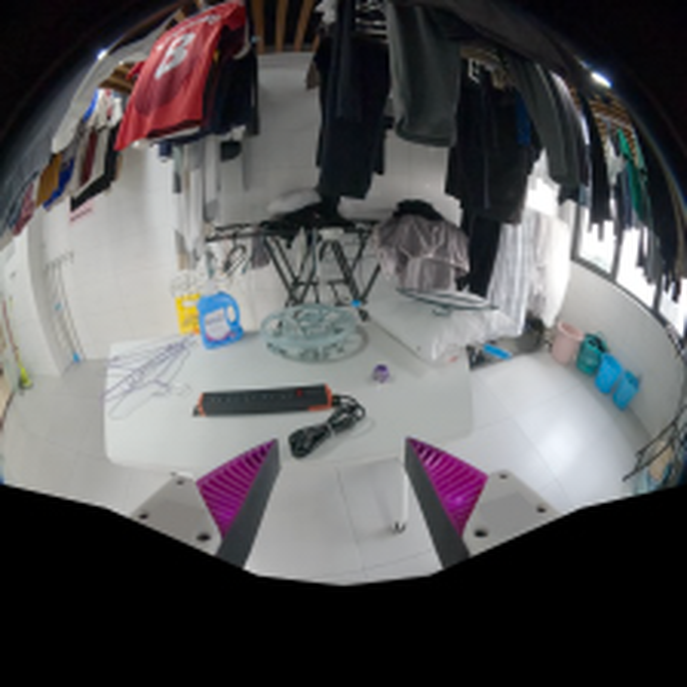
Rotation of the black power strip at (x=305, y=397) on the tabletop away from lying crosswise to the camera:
11 degrees
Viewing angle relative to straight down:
60 degrees
